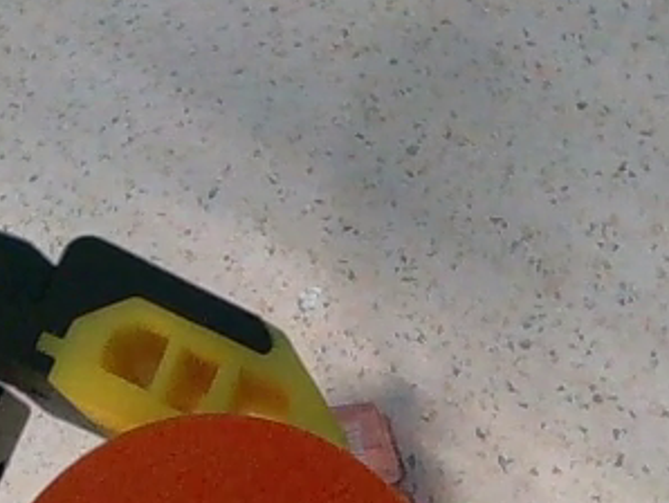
What is the depth value of pixel <113, 209> (m)? Number only.
0.386
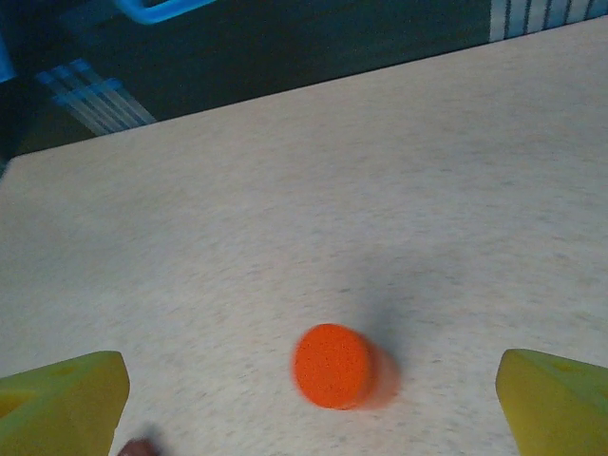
What is the depth value of pixel <278, 92> (m)? Number only.
0.519
